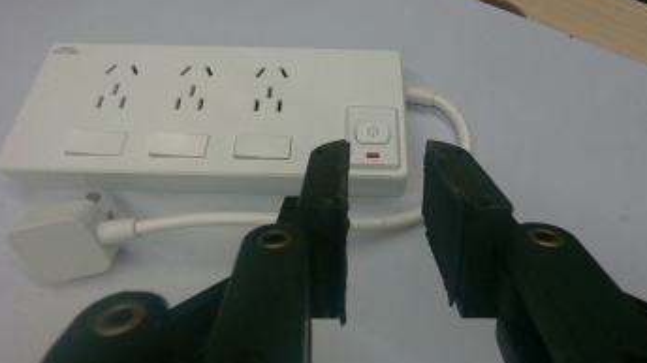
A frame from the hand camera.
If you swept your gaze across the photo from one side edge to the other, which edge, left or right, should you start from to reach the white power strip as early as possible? left
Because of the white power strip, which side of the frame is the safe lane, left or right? right
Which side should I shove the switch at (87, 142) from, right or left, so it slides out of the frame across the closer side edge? right
